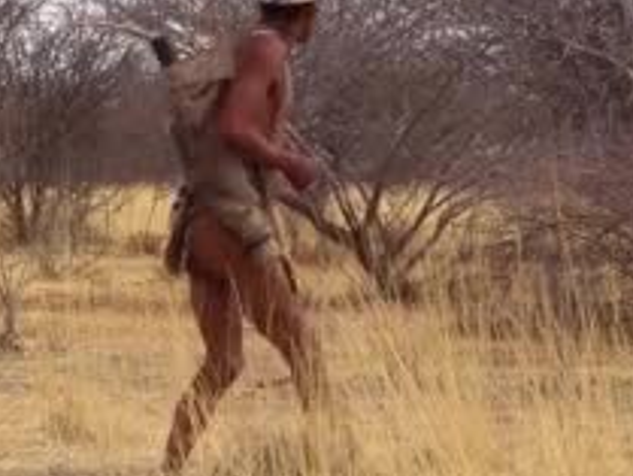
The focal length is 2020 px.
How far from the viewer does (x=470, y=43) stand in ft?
47.9

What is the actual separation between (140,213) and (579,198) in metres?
16.8

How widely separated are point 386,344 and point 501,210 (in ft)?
25.1

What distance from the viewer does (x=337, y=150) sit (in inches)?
560

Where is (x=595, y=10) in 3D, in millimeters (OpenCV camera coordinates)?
(1934, -1586, 14356)

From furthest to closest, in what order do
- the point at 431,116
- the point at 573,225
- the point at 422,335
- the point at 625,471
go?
the point at 431,116 > the point at 573,225 > the point at 422,335 > the point at 625,471

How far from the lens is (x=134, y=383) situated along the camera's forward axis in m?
8.29

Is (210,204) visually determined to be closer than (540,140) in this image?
Yes

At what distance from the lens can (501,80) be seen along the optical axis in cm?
1436

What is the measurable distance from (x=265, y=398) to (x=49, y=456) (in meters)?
1.50

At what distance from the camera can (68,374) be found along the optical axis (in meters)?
8.45

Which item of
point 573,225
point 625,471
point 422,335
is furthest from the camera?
point 573,225

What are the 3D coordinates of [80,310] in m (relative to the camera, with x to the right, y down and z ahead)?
(-1.44, 0.45, 12.31)

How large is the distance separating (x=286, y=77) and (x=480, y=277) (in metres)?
5.52

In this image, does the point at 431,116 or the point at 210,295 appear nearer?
the point at 210,295

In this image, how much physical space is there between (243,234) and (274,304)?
200 mm

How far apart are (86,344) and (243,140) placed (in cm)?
531

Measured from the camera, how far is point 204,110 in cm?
545

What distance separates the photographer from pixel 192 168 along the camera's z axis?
5.43 m

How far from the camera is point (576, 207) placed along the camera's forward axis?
455 inches

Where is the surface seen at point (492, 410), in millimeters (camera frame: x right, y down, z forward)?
(481, 476, 5643)

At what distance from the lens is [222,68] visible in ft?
17.7
